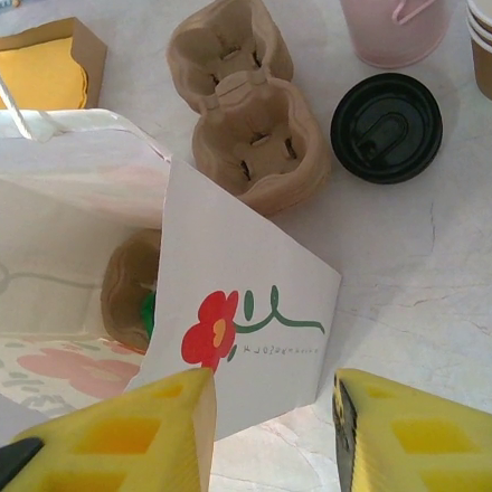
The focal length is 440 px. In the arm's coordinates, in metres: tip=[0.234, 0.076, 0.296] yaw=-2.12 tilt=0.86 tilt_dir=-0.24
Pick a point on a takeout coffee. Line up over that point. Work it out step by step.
Takeout coffee: at (386, 129)
Where the gripper would land: (393, 383)
Gap right in the image ≈ 0.018 m
Gap up in the image ≈ 0.208 m
Image right, in the arm's axes = (cos(yaw), sin(yaw)) = (cos(-2.12), sin(-2.12)) = (-0.522, -0.853)
Image up, in the arm's axes = (-sin(yaw), cos(yaw)) = (0.853, -0.522)
Move = gap right × image right + gap up × image up = 0.018 × (-0.522, -0.853) + 0.208 × (0.853, -0.522) = (0.168, -0.124) m
New position = tip + move = (0.234, 0.076) + (0.168, -0.124) = (0.402, -0.048) m
Distance to move = √(0.168² + (-0.124)²) = 0.209 m
Lined up before moving (within 0.02 m)? 0.209 ≥ 0.02, so no
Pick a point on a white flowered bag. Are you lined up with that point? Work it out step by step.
White flowered bag: at (48, 190)
Where the gripper would land: (393, 383)
Gap right in the image ≈ -0.217 m
Gap up in the image ≈ 0.134 m
Image right, in the arm's axes = (cos(yaw), sin(yaw)) = (cos(-2.12), sin(-2.12)) = (-0.522, -0.853)
Image up, in the arm's axes = (-sin(yaw), cos(yaw)) = (0.853, -0.522)
Move = gap right × image right + gap up × image up = -0.217 × (-0.522, -0.853) + 0.134 × (0.853, -0.522) = (0.228, 0.115) m
New position = tip + move = (0.234, 0.076) + (0.228, 0.115) = (0.462, 0.191) m
Distance to move = √(0.228² + 0.115²) = 0.255 m
Lined up (within 0.02 m)? 0.255 ≥ 0.02, so no
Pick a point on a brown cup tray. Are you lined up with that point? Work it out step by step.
Brown cup tray: at (244, 106)
Where the gripper would land: (393, 383)
Gap right in the image ≈ -0.095 m
Gap up in the image ≈ 0.227 m
Image right, in the arm's axes = (cos(yaw), sin(yaw)) = (cos(-2.12), sin(-2.12)) = (-0.522, -0.853)
Image up, in the arm's axes = (-sin(yaw), cos(yaw)) = (0.853, -0.522)
Move = gap right × image right + gap up × image up = -0.095 × (-0.522, -0.853) + 0.227 × (0.853, -0.522) = (0.243, -0.037) m
New position = tip + move = (0.234, 0.076) + (0.243, -0.037) = (0.477, 0.039) m
Distance to move = √(0.243² + (-0.037)²) = 0.246 m
Lined up (within 0.02 m)? 0.246 ≥ 0.02, so no
